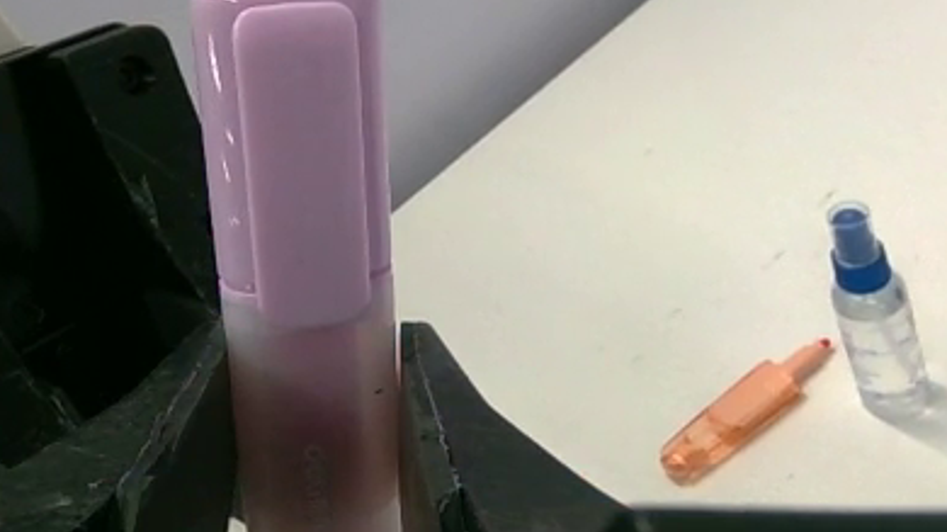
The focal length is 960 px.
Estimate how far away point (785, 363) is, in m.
0.512
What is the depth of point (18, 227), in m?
0.164
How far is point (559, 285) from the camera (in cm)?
65.0
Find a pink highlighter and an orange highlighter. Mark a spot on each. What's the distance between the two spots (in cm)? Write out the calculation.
Pink highlighter: pixel (287, 30), depth ≈ 11.0 cm
Orange highlighter: pixel (751, 406), depth ≈ 49.9 cm
Difference across the image ≈ 24.7 cm
Depth difference = 49.9 − 11.0 = 38.9 cm
Distance = √(difference across the image² + depth difference²) = √(24.7² + 38.9²) = 46.1 cm
